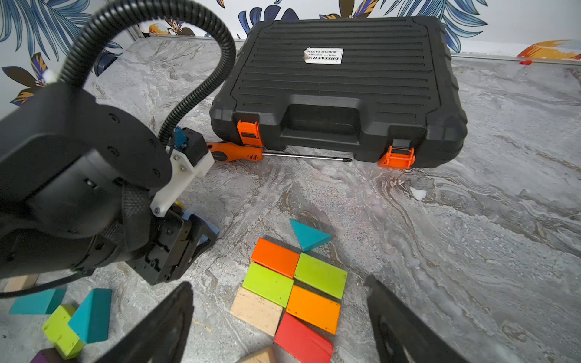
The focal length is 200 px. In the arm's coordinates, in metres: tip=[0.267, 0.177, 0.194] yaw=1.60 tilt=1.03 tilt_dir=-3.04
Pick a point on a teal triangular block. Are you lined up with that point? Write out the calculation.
Teal triangular block: pixel (308, 235)
Going straight down, the gripper lands at: (299, 307)
Error right in the image ≈ 0.014 m
Error up in the image ≈ 0.074 m
Image right, in the arm's axes = (cos(yaw), sin(yaw)) = (cos(1.60), sin(1.60)) = (-0.029, 1.000)
Image up, in the arm's axes = (-sin(yaw), cos(yaw)) = (-1.000, -0.029)
Move = error right × image right + error up × image up = 0.014 × (-0.029, 1.000) + 0.074 × (-1.000, -0.029) = (-0.074, 0.012) m
New position = tip + move = (0.267, 0.177) + (-0.074, 0.012) = (0.193, 0.189) m
Length of the move = √((-0.074)² + 0.012²) = 0.075 m
Lined up (within 0.02 m)? 0.075 ≥ 0.02, so no
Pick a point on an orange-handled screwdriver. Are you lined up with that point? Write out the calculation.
Orange-handled screwdriver: pixel (235, 151)
Going straight down, the gripper lands at: (299, 307)
Error right in the image ≈ -0.101 m
Error up in the image ≈ 0.212 m
Image right, in the arm's axes = (cos(yaw), sin(yaw)) = (cos(1.60), sin(1.60)) = (-0.029, 1.000)
Image up, in the arm's axes = (-sin(yaw), cos(yaw)) = (-1.000, -0.029)
Move = error right × image right + error up × image up = -0.101 × (-0.029, 1.000) + 0.212 × (-1.000, -0.029) = (-0.209, -0.107) m
New position = tip + move = (0.267, 0.177) + (-0.209, -0.107) = (0.058, 0.070) m
Length of the move = √((-0.209)² + (-0.107)²) = 0.235 m
Lined up (within 0.02 m)? 0.235 ≥ 0.02, so no
